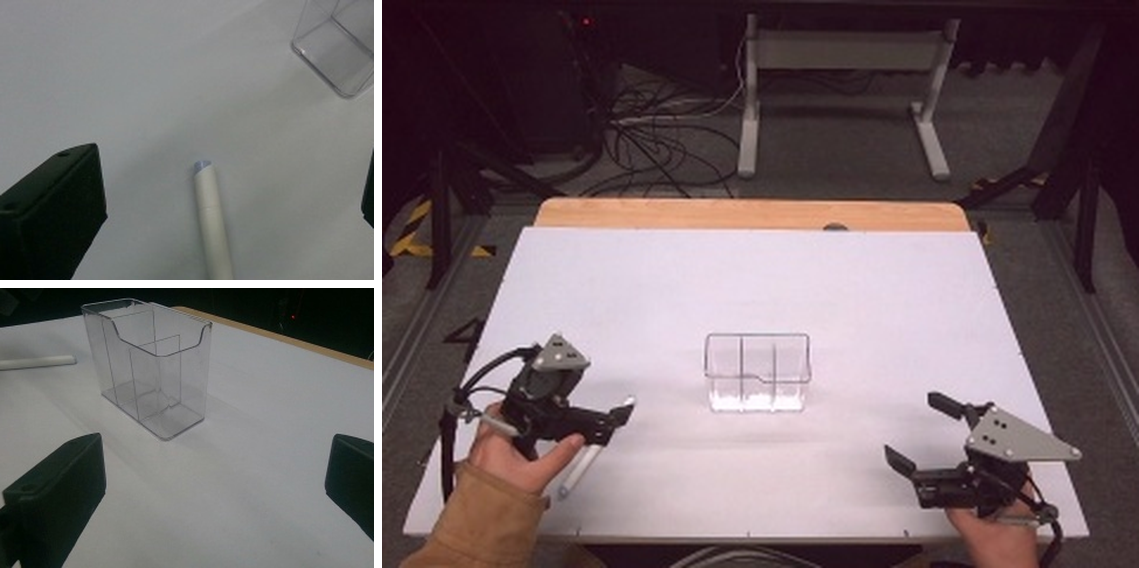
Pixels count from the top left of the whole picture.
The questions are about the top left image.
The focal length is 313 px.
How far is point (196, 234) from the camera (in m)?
0.180
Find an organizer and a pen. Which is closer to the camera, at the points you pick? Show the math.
Organizer: pixel (359, 43), depth: about 21.8 cm
Pen: pixel (216, 249), depth: about 16.7 cm
Comparison: 16.7 < 21.8
Answer: pen
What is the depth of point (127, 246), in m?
0.177
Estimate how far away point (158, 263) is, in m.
0.174
